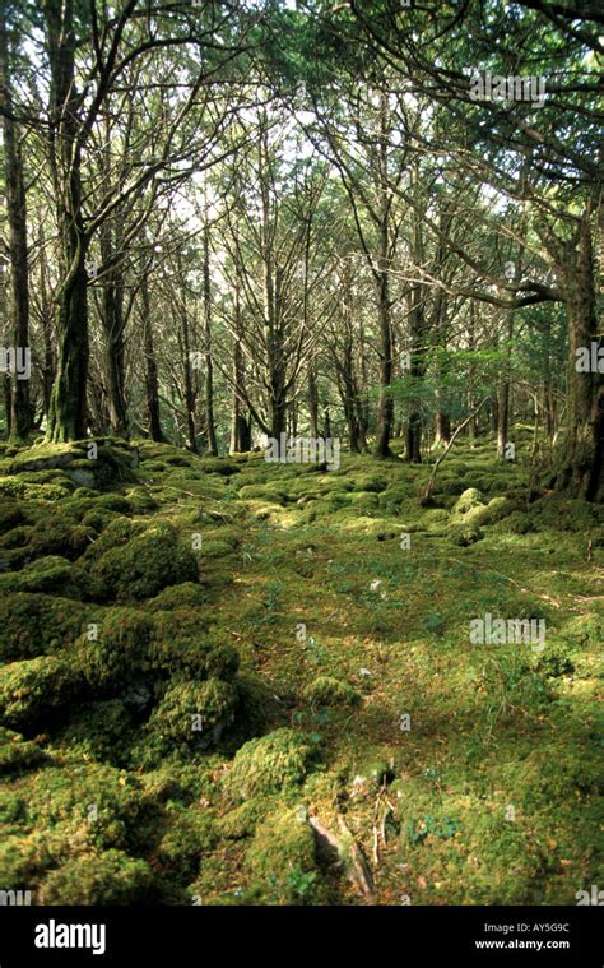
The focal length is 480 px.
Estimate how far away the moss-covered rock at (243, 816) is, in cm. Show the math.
Edges: (223, 838), (272, 797)
Physical span ≈ 33.3 cm
Apparent span = √((272 - 223)² + (838 - 797)²) = 64 px
Depth = focal length · physical span / apparent span = 480 · 33.3 / 64 = 249.7 cm
